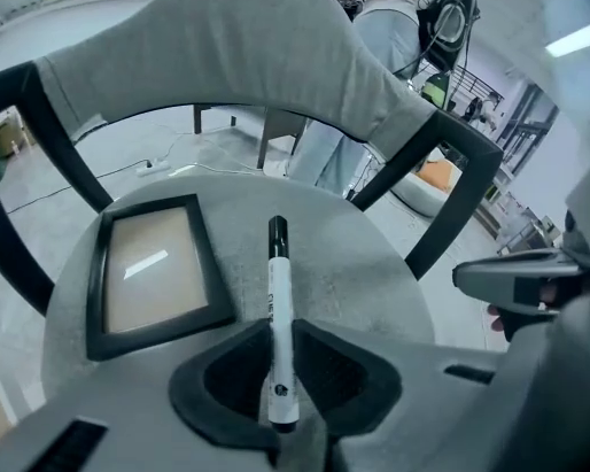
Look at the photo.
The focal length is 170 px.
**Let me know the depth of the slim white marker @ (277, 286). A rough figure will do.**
About 11 cm

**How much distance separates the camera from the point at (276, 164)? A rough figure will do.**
About 102 cm

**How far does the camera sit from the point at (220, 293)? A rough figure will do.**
About 12 cm

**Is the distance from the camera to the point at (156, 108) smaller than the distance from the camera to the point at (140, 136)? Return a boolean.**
True

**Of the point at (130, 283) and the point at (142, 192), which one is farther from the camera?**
The point at (142, 192)

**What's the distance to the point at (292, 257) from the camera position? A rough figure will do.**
About 18 cm

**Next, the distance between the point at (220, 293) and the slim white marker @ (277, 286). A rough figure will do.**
About 5 cm

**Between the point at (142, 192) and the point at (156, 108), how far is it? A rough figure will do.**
About 14 cm

